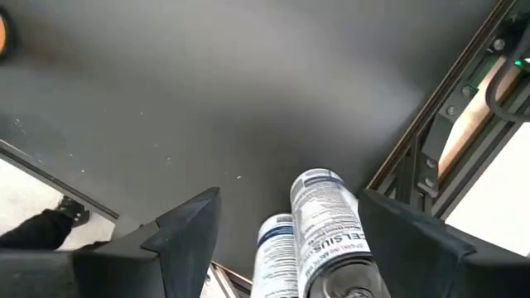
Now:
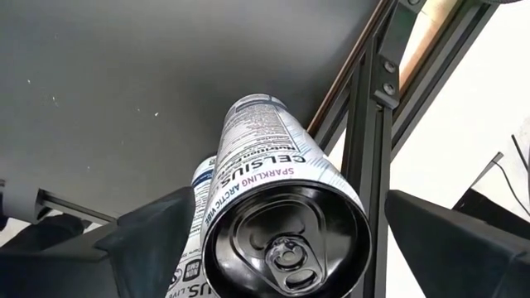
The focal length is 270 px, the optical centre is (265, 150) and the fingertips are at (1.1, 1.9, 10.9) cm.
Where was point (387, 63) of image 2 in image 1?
[429, 160]
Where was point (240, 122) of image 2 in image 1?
[313, 199]
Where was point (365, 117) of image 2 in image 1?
[409, 199]
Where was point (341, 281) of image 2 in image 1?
out of view
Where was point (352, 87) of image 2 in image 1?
[399, 172]
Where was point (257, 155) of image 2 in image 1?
[336, 231]
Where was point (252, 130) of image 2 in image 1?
[326, 209]
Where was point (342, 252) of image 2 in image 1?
out of view
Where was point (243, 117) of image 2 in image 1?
[313, 193]
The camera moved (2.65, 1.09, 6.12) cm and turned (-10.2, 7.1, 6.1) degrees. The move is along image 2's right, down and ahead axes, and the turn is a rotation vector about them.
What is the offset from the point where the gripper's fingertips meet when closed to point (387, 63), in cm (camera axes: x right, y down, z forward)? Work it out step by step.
Same point in image 1: (429, 160)
Lens distortion: small
Without the rotation = (429, 160) rotated by (10.2, -7.1, -6.1) degrees = (386, 98)
Shift in y = 98 − 63 = 35 px
Pixels from centre = 98 − 150 = -52 px
Depth = (focal length × move down − pixels from centre × move ahead) / shift = (270 × 1.09 − (-52) × 6.12) / 35 = (294.3 − (-318.24)) / 35 = 612.54 / 35 = 17.5 cm
Right of the camera = (x − centre x) × depth / focal length = (387 − 265) × 17.5 / 270 = 7.9 cm
Down from the camera = (y − centre y) × depth / focal length = (63 − 150) × 17.5 / 270 = -5.6 cm
Offset = (right, down, depth) − fingertips = (7.9, -5.6, 17.5) − (1.1, 1.9, 10.9) = (6.8, -7.5, 6.6) cm
Between the fingers? no
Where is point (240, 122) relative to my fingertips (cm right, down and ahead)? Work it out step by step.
Same point in image 1: (313, 199)
Lens distortion: small
Without the rotation = (313, 199) rotated by (10.2, -7.1, -6.1) degrees = (281, 147)
Shift in x = 281 − 240 = 41 px
Pixels from centre = 281 − 265 = 16 px
Depth = (focal length × move right − pixels from centre × move ahead) / shift = (270 × 2.65 − 16 × 6.12) / 41 = (715.5 − 97.92) / 41 = 617.58 / 41 = 15.1 cm
Right of the camera = (x − centre x) × depth / focal length = (240 − 265) × 15.1 / 270 = -1.4 cm
Down from the camera = (y − centre y) × depth / focal length = (122 − 150) × 15.1 / 270 = -1.6 cm
Offset = (right, down, depth) − fingertips = (-1.4, -1.6, 15.1) − (1.1, 1.9, 10.9) = (-2.5, -3.5, 4.2) cm
Between the fingers? no
